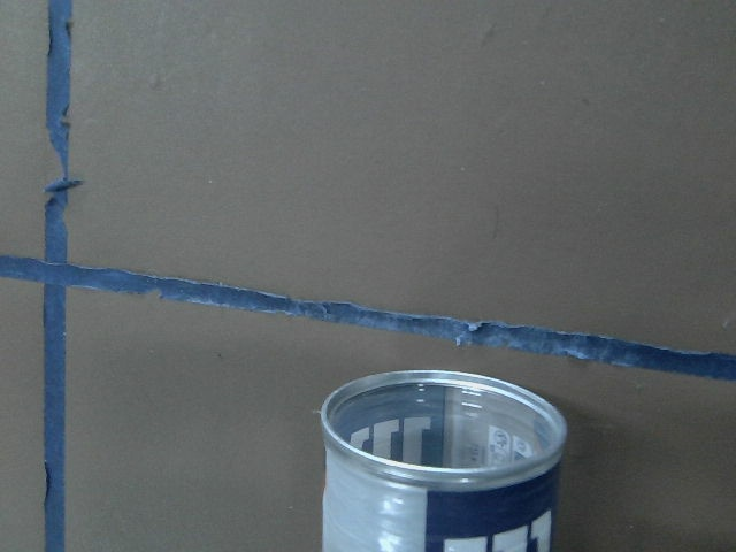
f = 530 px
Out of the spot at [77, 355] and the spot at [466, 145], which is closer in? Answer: The spot at [466, 145].
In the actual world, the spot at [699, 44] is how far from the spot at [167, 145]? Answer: 194 mm.
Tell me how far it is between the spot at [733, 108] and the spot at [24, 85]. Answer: 264 mm.
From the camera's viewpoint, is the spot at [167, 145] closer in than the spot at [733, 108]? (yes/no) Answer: No.
